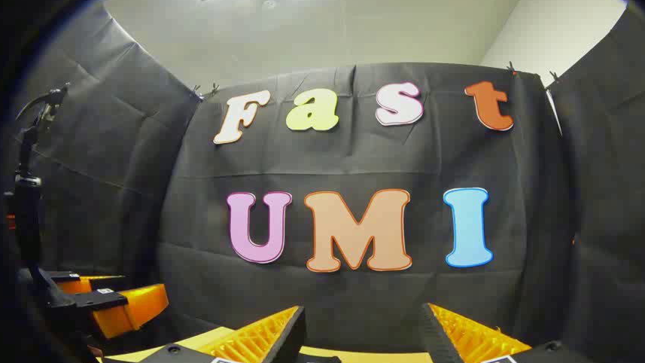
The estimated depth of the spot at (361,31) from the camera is 77 inches.
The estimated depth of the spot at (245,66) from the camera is 93 inches.
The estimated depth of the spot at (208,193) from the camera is 43 inches.
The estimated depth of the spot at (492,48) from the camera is 74 inches.
